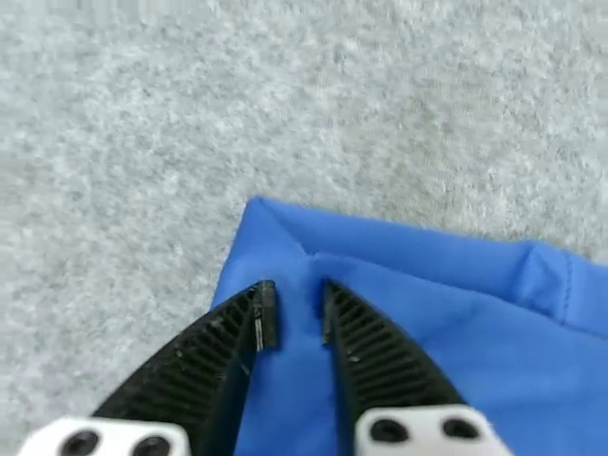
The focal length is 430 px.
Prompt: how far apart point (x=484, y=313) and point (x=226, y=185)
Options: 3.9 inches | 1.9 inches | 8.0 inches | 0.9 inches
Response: 3.9 inches

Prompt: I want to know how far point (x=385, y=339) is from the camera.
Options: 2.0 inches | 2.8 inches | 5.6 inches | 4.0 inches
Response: 4.0 inches

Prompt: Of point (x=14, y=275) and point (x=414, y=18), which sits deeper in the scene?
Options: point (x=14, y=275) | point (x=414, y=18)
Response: point (x=414, y=18)

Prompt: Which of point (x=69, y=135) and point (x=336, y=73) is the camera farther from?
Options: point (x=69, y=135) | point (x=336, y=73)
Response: point (x=336, y=73)

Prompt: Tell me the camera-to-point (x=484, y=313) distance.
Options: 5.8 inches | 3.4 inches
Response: 5.8 inches

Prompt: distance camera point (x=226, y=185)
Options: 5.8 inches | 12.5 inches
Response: 5.8 inches

